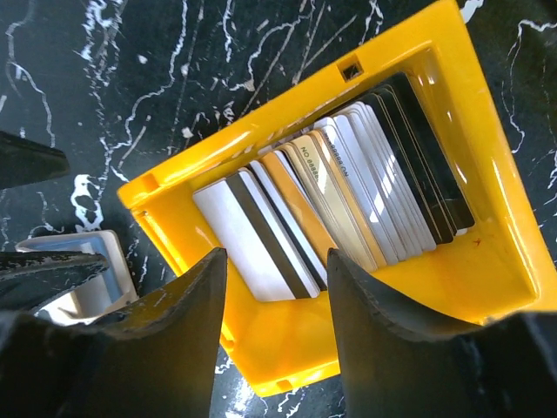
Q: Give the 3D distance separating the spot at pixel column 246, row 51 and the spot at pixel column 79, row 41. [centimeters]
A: 10.4 centimeters
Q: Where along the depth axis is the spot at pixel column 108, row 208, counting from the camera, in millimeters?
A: 241 millimeters
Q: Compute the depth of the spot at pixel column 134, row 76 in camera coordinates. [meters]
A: 0.204 meters
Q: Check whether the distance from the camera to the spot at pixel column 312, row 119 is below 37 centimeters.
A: Yes
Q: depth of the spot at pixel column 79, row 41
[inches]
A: 8.0 inches
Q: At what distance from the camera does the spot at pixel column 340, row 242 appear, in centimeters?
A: 18.8 centimeters
